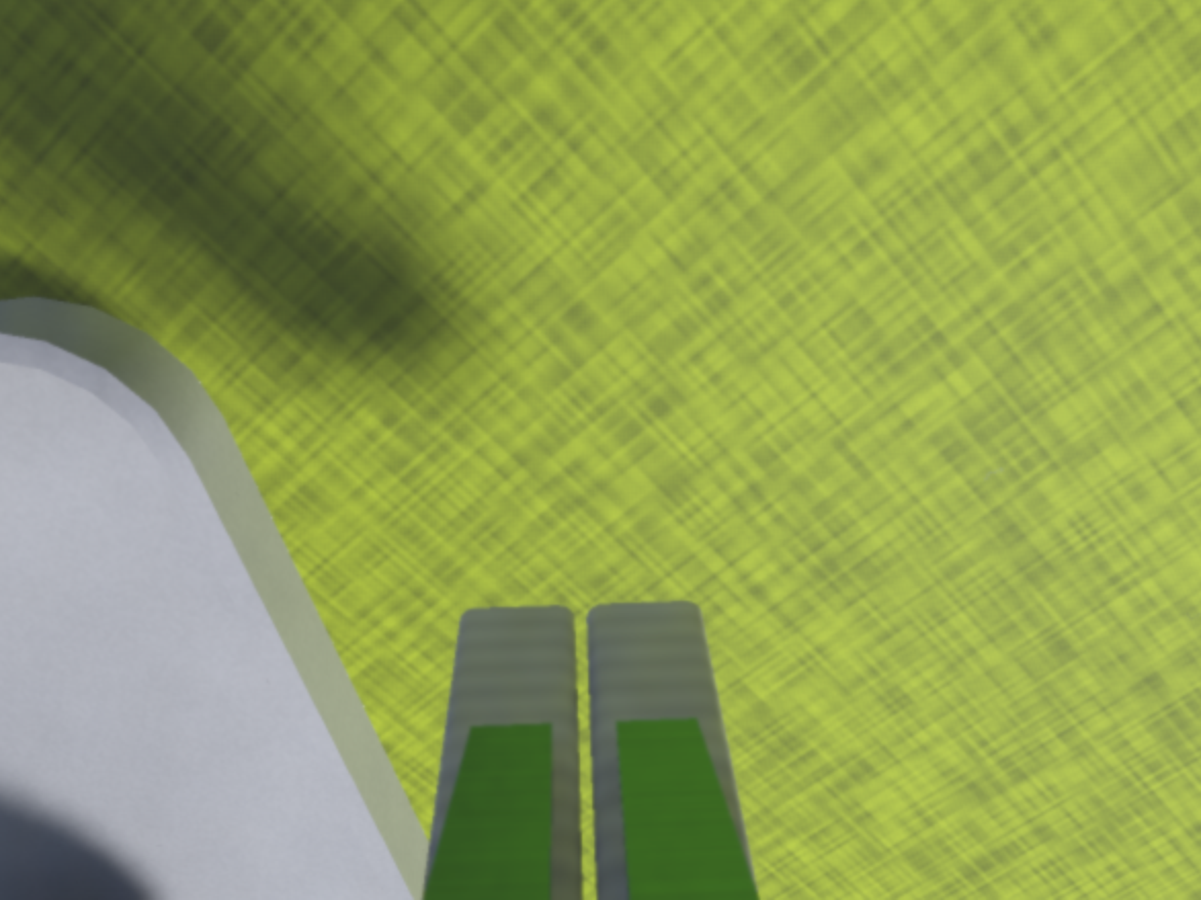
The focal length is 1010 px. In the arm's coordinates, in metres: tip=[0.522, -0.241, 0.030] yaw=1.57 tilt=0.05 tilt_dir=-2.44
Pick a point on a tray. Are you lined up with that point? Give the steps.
Tray: at (126, 642)
Where the gripper would land: (585, 462)
Error right in the image: about -0.064 m
Error up in the image: about -0.025 m
Image right, in the arm's axes = (cos(yaw), sin(yaw)) = (cos(1.57), sin(1.57)) = (0.001, 1.000)
Image up, in the arm's axes = (-sin(yaw), cos(yaw)) = (-1.000, 0.001)
Move = error right * image right + error up * image up = -0.064 * (0.001, 1.000) + (-0.025) * (-1.000, 0.001) = (0.025, -0.064) m
New position = tip + move = (0.522, -0.241) + (0.025, -0.064) = (0.547, -0.305) m
Distance to move = sqrt(0.025^2 + (-0.064)^2) = 0.069 m
Lined up (within 0.02 m)? 0.069 >= 0.02, so no
